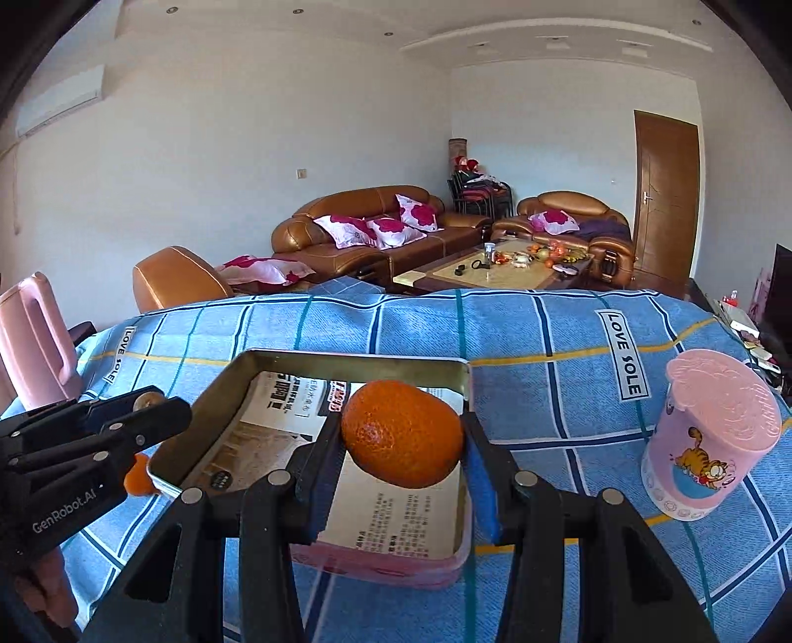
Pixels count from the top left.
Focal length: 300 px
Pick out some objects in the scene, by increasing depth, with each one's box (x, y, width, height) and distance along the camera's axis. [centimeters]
newspaper: [183, 372, 281, 187], 24.3 cm
floral pillow: [216, 255, 98, 39], 131.7 cm
coffee table: [393, 238, 199, 56], 150.6 cm
floral pillow: [315, 215, 73, 34], 211.6 cm
brown leather sofa: [271, 185, 219, 101], 219.1 cm
brown leather sofa: [492, 191, 143, 97], 228.6 cm
floral pillow: [366, 217, 61, 31], 237.5 cm
floral pillow: [529, 209, 51, 26], 274.0 cm
floral pillow: [396, 194, 46, 38], 283.8 cm

